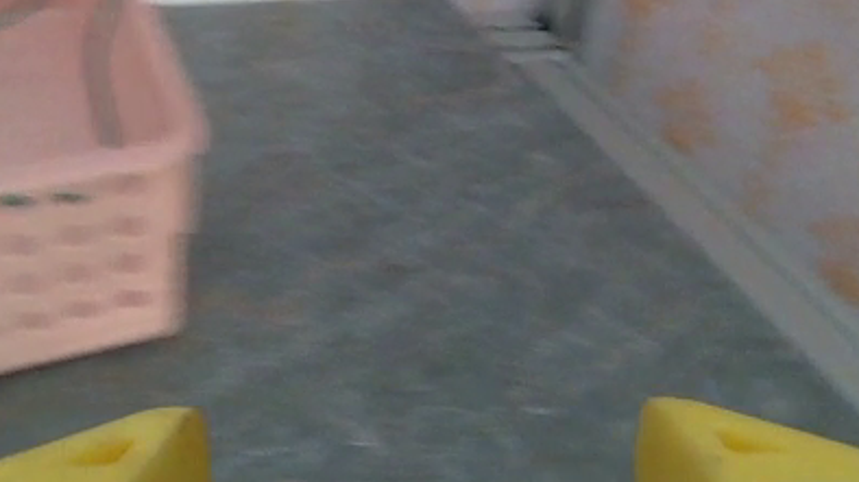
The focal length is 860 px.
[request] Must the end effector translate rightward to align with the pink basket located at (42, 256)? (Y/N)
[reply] N.
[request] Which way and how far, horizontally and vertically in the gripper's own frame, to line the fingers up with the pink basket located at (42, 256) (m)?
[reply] Left: 0.107 metres; down: 0.069 metres.
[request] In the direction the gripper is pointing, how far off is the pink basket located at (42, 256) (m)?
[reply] Approx. 0.133 metres.
